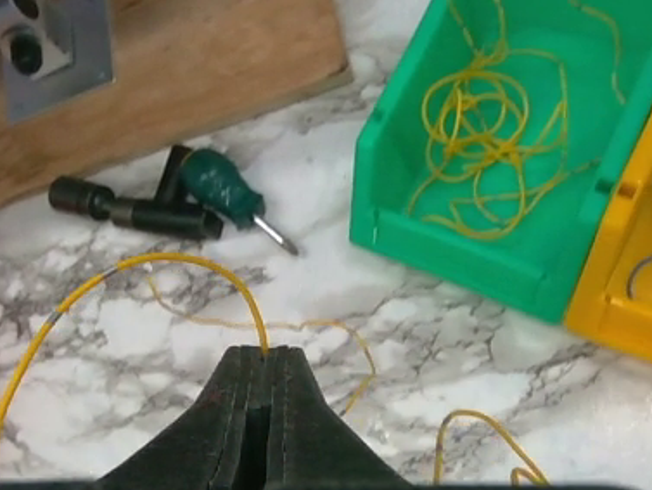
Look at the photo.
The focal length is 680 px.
What is the distance between the camera and the spot at pixel 419,262, in meters? Number only.
=> 0.365
The spot at pixel 355,371 or the spot at pixel 296,373: which one is farther away from the camera?
=> spot at pixel 355,371
Do you think the spot at pixel 213,232 or the green bin @ 464,245 is closer to the camera?
=> green bin @ 464,245
Can you see whether the spot at pixel 101,151 or the spot at pixel 580,144 is farther from the camera?
=> spot at pixel 101,151
Work out how far the green bin @ 464,245 is from the spot at pixel 580,144. Measure in meters. Number only.
=> 0.099
i need the depth for the spot at pixel 578,414
Measure in meters. Number only.
=> 0.349
